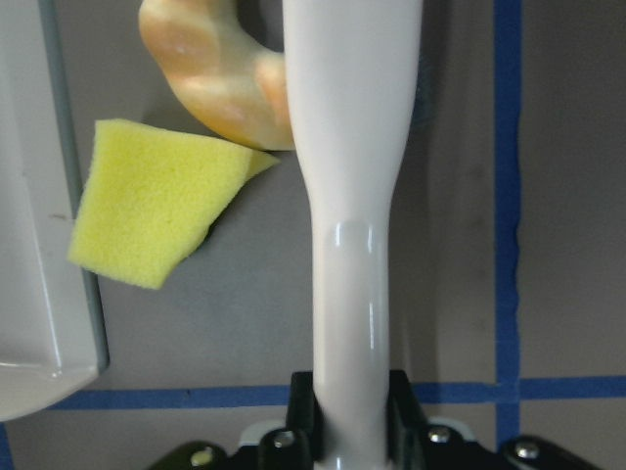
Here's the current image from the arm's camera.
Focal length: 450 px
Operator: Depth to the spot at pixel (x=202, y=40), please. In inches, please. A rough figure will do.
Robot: Close to 6 inches.
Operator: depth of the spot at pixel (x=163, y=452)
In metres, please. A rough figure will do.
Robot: I'd estimate 0.21 metres.
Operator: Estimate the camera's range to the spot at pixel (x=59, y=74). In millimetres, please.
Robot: That's 179 millimetres.
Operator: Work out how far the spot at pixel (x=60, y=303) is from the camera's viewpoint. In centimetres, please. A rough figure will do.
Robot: Around 20 centimetres.
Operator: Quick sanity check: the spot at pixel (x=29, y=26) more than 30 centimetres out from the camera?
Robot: no
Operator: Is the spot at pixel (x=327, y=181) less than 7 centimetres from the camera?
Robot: no
